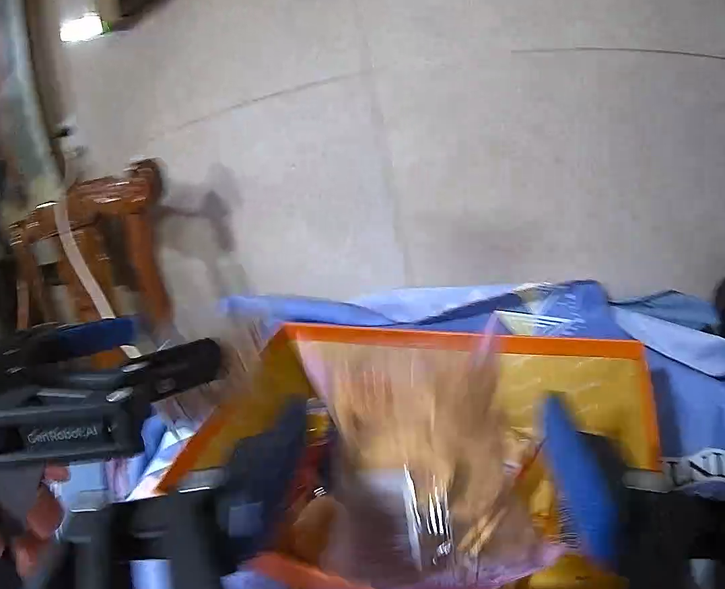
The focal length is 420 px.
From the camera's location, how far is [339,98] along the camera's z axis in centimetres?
45.0

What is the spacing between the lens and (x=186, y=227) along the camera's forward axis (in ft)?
2.215

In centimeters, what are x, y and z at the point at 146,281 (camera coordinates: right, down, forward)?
(-30.6, -1.7, 52.8)

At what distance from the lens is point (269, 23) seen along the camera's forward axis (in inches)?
16.73

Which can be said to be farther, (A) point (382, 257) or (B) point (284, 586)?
(A) point (382, 257)

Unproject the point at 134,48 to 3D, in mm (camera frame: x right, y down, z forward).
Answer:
(-389, -390, 514)

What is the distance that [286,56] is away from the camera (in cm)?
44.3

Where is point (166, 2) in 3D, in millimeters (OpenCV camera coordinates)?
(-311, -423, 452)

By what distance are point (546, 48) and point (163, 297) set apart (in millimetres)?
565

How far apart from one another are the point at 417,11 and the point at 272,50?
0.614ft

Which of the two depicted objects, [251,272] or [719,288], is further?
[251,272]

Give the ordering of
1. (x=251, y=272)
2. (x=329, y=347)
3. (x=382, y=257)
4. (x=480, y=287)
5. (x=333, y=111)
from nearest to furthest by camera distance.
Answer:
(x=329, y=347) → (x=333, y=111) → (x=480, y=287) → (x=382, y=257) → (x=251, y=272)

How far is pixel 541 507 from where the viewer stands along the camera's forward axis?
271 millimetres

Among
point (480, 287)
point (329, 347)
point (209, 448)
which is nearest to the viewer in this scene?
point (209, 448)

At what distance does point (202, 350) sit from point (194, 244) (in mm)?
564

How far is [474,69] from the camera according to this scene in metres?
0.375

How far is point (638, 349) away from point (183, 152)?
650mm

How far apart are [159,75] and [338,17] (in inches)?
12.61

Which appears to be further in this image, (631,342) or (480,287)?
(480,287)

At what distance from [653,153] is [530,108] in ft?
0.469

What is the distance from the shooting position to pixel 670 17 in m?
0.253

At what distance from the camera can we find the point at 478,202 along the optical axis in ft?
1.494

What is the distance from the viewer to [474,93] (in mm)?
389
